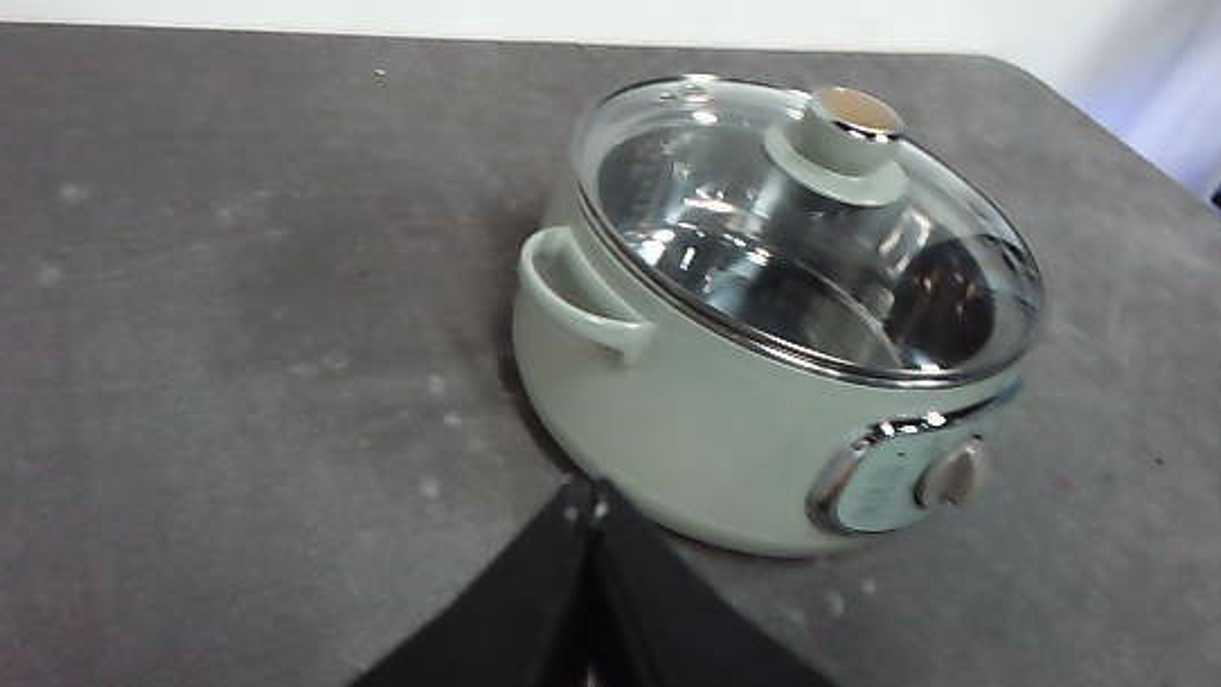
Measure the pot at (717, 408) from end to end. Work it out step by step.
Physical size ≈ 21.3 cm
Edges: (548, 217), (994, 409)
Apparent size = √((994 − 548)² + (409 − 217)²) = 486 px
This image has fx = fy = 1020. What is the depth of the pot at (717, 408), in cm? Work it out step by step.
Depth = focal length × physical size ÷ apparent size = 1020 × 21.3 ÷ 486 = 44.7 cm
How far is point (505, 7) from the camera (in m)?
0.85
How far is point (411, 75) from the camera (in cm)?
77.3
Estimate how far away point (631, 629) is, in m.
0.09
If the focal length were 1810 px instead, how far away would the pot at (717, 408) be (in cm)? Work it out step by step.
Depth = focal length × physical size ÷ apparent size = 1810 × 21.3 ÷ 486 = 79.3 cm
